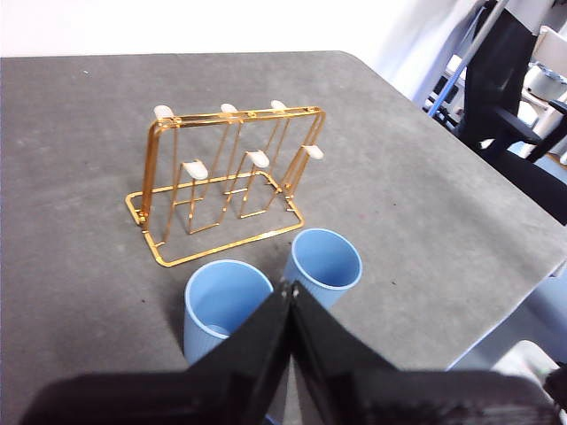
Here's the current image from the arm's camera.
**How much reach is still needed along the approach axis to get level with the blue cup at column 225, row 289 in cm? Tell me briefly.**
Approx. 24.5 cm.

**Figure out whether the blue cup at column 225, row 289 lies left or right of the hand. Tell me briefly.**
Left, that's it.

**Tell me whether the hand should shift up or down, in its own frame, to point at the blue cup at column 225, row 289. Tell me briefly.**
Move down.

